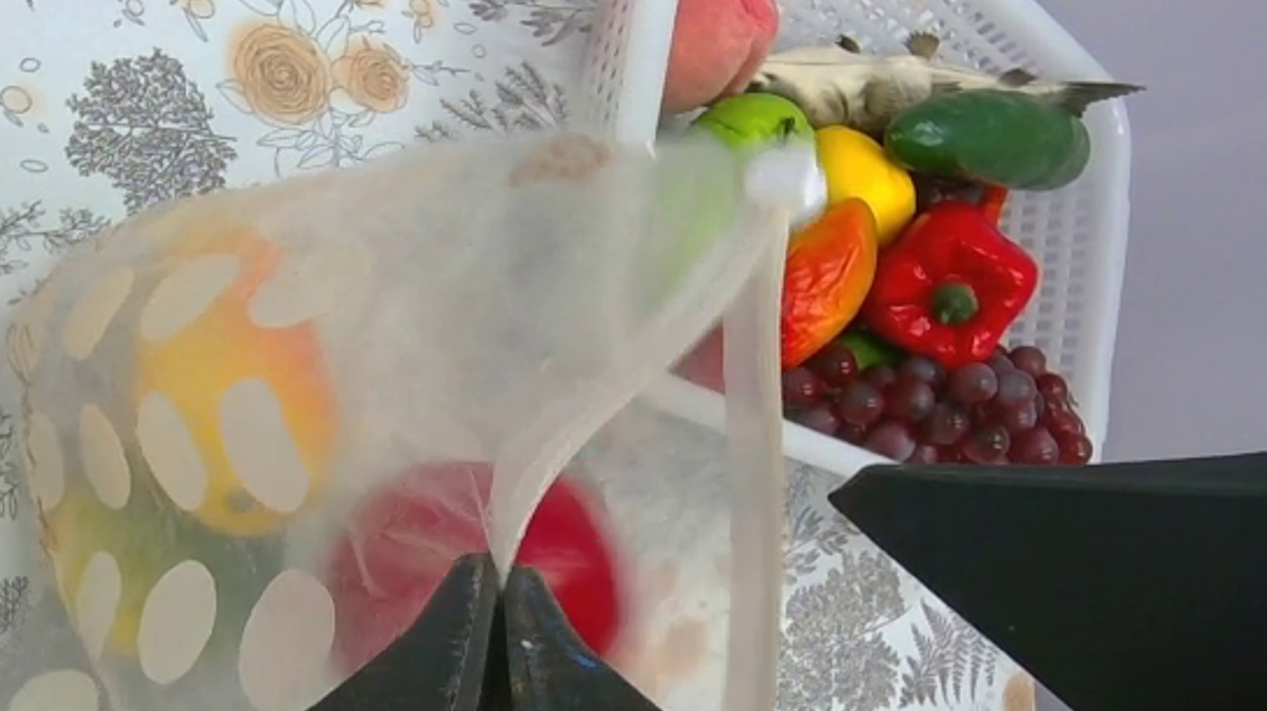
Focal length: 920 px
I'd like the distance from the camera to the red pepper seen at (951,289). Round it. Don't use digits. Forty-three centimetres
Would you mind estimating how wide the red pepper seen at (951,289) is? Round it. Don't use digits. Seven centimetres
